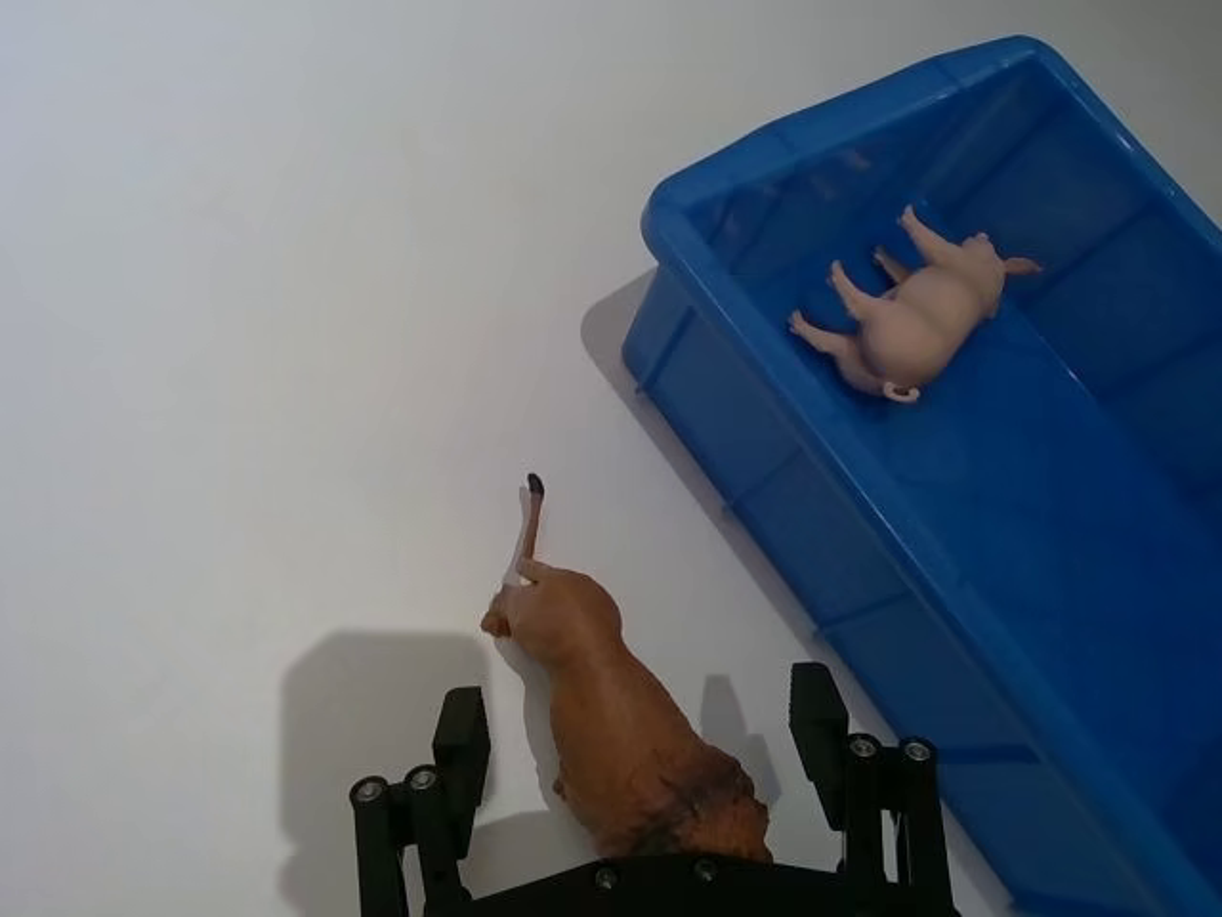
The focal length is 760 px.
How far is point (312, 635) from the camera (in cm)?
19.4
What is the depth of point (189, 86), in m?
0.242
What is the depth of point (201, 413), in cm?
20.6
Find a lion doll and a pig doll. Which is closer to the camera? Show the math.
Lion doll: at (611, 717), depth: about 15.6 cm
Pig doll: at (927, 316), depth: about 24.3 cm
Comparison: 15.6 < 24.3
Closer: lion doll
